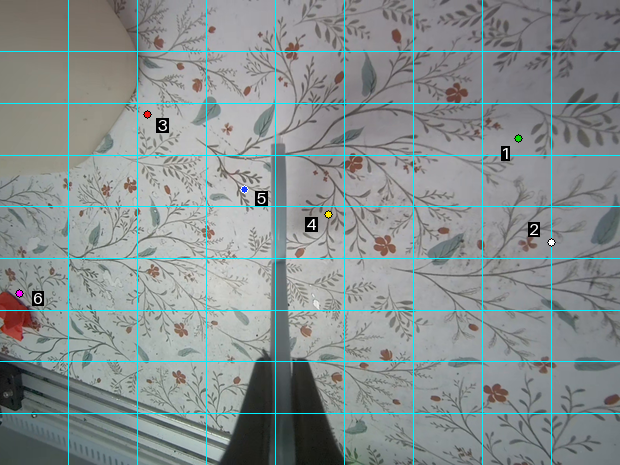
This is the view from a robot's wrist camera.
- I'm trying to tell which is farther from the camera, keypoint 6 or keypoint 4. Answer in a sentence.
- I'd go with keypoint 6.
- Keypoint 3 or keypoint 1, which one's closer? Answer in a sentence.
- Keypoint 1 is in front.
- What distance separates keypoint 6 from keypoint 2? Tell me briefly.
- Looks like 62.5 centimetres.
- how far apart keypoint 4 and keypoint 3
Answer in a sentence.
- That's roughly 21.3 centimetres.
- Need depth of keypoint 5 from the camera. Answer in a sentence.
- That's 25.7 centimetres.
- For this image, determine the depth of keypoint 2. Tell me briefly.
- 22.9 centimetres from the camera.
